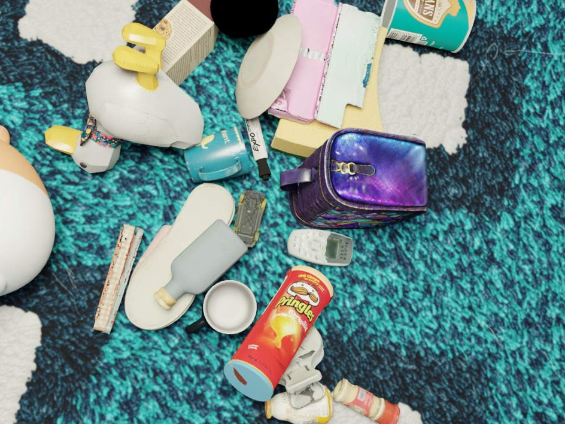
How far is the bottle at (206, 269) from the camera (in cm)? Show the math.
Edge pixels: (159, 303), (235, 233)
Physical size across the line of sight ≈ 16.6 cm
Size in pixels = sqrt((235 - 159)^2 + (303 - 233)^2) = 103 px
Focal length ≈ 550 px
Distance from the camera = focal length * physical size / size in pixels = 550 * 16.6 / 103 = 88.6 cm
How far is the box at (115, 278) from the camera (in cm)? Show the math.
Edge pixels: (133, 226), (100, 331)
Physical size across the line of sight ≈ 18.5 cm
Size in pixels = sqrt((133 - 100)^2 + (331 - 226)^2) = 110 px
Distance from the camera = focal length * physical size / size in pixels = 550 * 18.5 / 110 = 92.5 cm
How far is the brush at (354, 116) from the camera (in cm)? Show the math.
Edge pixels: (270, 144), (385, 36)
Physical size across the line of sight ≈ 28.4 cm
Size in pixels = sqrt((385 - 270)^2 + (144 - 36)^2) = 158 px
Distance from the camera = focal length * physical size / size in pixels = 550 * 28.4 / 158 = 98.9 cm
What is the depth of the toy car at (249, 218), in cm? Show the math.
Edge pixels: (259, 193), (248, 247)
Physical size across the line of sight ≈ 9.7 cm
Size in pixels = sqrt((259 - 248)^2 + (247 - 193)^2) = 55 px
Distance from the camera = focal length * physical size / size in pixels = 550 * 9.7 / 55 = 97.0 cm
